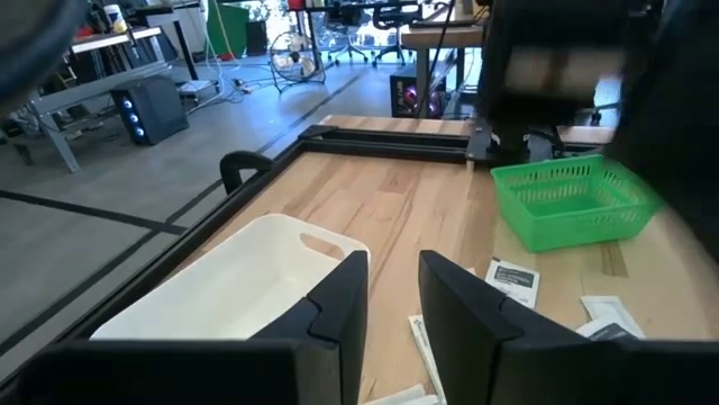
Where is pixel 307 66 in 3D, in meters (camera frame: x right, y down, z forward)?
(-0.710, -1.803, 4.713)

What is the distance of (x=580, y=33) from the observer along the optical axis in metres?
0.119

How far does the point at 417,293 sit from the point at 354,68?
494.2cm

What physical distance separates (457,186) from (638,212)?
0.229 metres

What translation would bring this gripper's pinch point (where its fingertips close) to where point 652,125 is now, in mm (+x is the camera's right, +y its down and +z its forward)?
(79, -44, 1)

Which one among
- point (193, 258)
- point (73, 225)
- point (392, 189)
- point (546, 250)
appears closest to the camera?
point (546, 250)

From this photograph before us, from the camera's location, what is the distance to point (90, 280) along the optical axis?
1.823 meters

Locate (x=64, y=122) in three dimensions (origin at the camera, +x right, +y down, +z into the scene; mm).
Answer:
(-2755, -777, 3333)

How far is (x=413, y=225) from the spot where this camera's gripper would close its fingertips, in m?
0.380

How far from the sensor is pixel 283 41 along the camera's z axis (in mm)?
4877

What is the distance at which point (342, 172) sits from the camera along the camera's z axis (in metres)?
0.631

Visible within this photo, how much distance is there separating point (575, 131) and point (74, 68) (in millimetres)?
4072

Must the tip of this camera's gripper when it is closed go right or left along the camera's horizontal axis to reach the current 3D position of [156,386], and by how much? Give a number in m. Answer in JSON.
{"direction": "left", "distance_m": 0.031}

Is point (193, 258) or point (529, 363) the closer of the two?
point (529, 363)

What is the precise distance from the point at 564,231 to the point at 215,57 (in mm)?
5907

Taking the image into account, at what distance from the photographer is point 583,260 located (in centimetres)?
39.8

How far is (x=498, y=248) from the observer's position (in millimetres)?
428

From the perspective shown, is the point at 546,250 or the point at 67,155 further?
the point at 67,155

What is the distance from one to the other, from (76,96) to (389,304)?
12.442ft

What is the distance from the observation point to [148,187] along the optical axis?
8.676 feet

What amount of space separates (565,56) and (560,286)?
12.23 inches

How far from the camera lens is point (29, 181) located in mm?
2933

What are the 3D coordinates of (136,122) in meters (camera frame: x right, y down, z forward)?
(-2.052, -0.763, 3.283)

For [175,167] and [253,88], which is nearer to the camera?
[175,167]

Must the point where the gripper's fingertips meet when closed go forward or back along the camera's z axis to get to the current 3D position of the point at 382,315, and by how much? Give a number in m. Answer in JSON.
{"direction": "forward", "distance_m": 0.255}

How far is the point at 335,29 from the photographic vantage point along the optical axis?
15.373 feet

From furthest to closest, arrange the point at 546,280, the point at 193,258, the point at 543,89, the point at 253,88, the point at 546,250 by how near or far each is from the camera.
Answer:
the point at 253,88, the point at 193,258, the point at 546,250, the point at 546,280, the point at 543,89
